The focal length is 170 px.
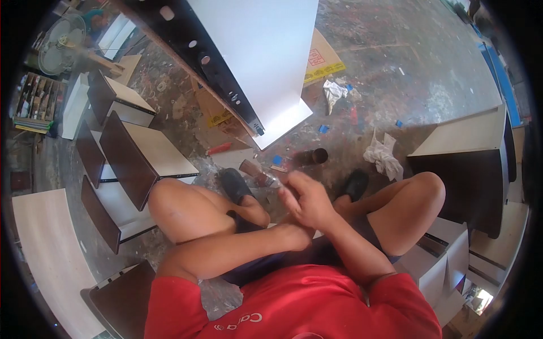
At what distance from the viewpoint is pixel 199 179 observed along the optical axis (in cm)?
84.7

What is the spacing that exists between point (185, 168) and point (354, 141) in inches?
31.63

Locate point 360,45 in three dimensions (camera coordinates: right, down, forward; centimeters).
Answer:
(55.7, -74.0, 77.5)

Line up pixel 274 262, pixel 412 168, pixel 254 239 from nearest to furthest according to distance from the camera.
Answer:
pixel 254 239 → pixel 274 262 → pixel 412 168

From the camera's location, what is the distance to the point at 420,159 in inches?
28.34

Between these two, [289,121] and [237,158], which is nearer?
[289,121]

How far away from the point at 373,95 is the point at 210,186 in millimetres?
991

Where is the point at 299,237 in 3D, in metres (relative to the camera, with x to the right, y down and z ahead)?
(0.062, 0.154, 0.345)

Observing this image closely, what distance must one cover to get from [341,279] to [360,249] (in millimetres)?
80

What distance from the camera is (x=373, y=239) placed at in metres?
0.410

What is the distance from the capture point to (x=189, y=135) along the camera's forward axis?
2.807 ft

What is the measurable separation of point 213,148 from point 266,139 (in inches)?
22.18

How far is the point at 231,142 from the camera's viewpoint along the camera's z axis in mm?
815

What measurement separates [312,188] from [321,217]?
0.060 metres

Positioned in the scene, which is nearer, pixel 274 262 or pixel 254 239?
pixel 254 239

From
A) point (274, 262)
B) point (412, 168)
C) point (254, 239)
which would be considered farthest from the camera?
point (412, 168)

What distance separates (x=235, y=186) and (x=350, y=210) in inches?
19.77

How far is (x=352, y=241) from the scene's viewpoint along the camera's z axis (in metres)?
0.321

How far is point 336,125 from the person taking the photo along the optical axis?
0.786 metres

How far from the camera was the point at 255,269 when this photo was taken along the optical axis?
1.372ft

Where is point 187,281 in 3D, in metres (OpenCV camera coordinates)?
(-0.152, 0.214, 0.241)

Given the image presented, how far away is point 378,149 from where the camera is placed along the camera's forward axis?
29.37 inches
